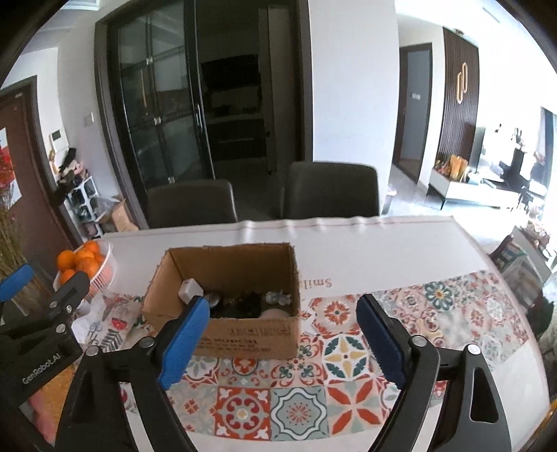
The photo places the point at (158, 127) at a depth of 1.223 metres.
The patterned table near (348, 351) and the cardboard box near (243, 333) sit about 0.203 metres from each other.
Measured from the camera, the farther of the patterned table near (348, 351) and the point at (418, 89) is the point at (418, 89).
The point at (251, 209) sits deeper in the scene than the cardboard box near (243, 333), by 1.770 metres.
